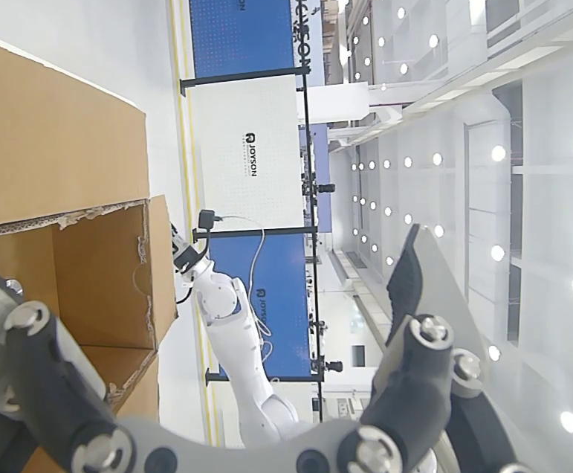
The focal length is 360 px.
Is it the case that the point at <310, 183> is closer to the camera than the box seen at <37, 143>? (yes/no)
Answer:
No
Is it the case that the point at <161, 148> is closer to the camera than the point at <299, 393>? (yes/no)
Answer:
Yes
Is it the case that the point at <359, 162> is closer to the camera than the point at <461, 143>? (yes/no)
Answer:
No
Is it the case that the point at <211, 186> is closer to the camera than the point at <544, 454>? (yes/no)
Answer:
Yes
how far the box seen at <37, 143> from the point at <310, 183>
Answer:
~3.06 m
